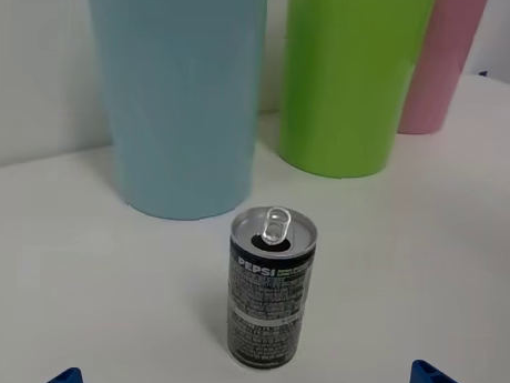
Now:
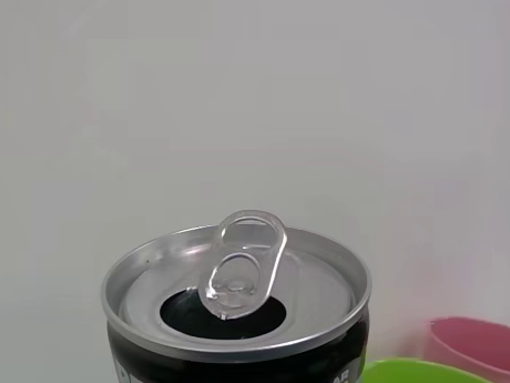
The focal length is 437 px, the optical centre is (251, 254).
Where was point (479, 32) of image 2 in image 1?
out of view
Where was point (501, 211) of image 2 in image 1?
out of view
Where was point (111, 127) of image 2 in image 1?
out of view
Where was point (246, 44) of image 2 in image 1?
out of view
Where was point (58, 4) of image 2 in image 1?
out of view
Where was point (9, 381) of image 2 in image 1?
out of view
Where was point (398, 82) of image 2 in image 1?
out of view
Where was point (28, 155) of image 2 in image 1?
out of view
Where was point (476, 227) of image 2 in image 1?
out of view
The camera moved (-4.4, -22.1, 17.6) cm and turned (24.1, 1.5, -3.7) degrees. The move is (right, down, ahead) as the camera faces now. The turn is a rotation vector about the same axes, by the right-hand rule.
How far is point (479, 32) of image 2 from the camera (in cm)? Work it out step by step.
Same point in image 1: out of view, so can't triangulate
Depth ≈ 49.8 cm
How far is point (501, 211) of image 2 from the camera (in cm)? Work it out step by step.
Same point in image 1: out of view, so can't triangulate
Depth ≈ 61.2 cm
